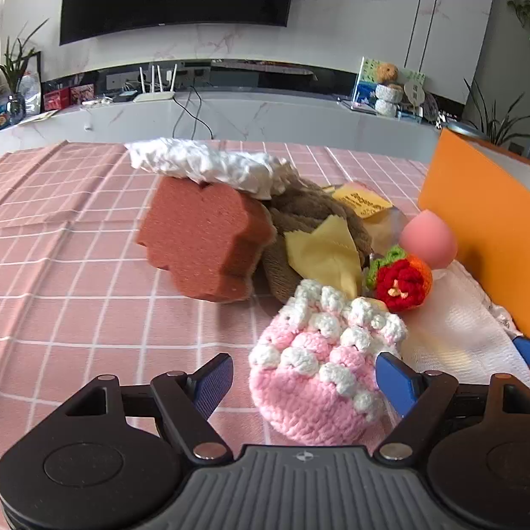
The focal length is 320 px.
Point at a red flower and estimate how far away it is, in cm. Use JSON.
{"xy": [400, 282], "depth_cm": 20.0}
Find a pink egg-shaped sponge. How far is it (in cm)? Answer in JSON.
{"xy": [426, 238], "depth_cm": 24.1}
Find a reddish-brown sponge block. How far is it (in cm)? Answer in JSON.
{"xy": [209, 234], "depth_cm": 18.5}
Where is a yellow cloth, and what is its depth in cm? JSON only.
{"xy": [324, 255], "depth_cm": 21.5}
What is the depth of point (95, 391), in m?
0.073
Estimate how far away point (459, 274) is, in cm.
26.8
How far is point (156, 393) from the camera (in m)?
0.078
